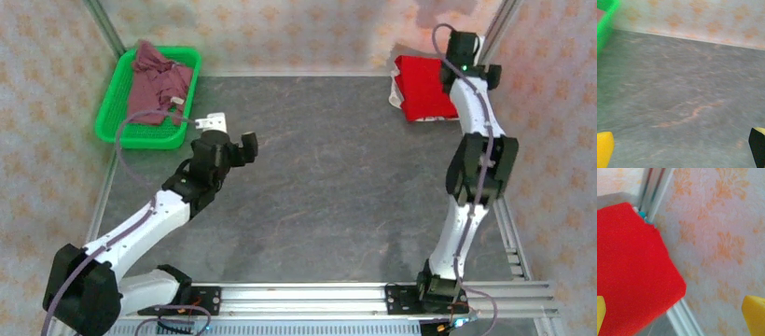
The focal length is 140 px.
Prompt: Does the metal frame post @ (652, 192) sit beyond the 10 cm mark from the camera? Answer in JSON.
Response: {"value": true}

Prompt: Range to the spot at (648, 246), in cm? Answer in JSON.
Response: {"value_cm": 25.2}

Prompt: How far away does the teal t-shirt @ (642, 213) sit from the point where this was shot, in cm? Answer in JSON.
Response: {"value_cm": 29.4}

